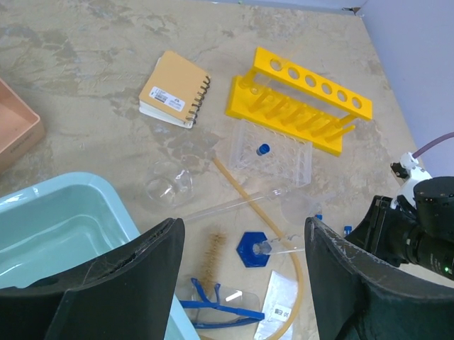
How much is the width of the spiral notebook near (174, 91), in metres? Measured across, the spiral notebook near (174, 91) comes to 0.083m.
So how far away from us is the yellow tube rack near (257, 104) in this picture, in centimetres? The depth of the yellow tube rack near (257, 104) is 48.7cm.
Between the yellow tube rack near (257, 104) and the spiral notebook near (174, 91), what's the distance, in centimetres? A string stretched from the yellow tube rack near (257, 104) to the spiral notebook near (174, 91) would measure 13.0cm.
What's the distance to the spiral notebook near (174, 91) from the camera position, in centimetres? In camera coordinates, the spiral notebook near (174, 91) has a depth of 45.9cm.
